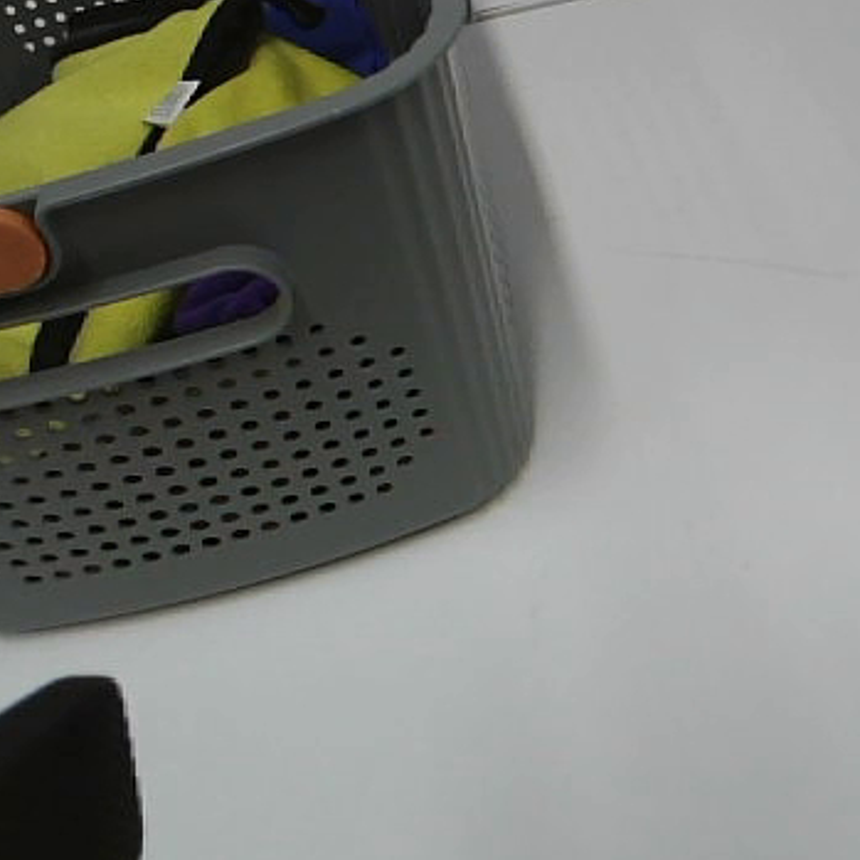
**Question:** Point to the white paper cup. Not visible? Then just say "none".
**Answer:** none

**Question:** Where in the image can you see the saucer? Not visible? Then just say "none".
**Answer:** none

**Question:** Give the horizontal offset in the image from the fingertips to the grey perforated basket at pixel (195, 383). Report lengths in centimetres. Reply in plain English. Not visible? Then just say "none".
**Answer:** 11.5 centimeters to the left.

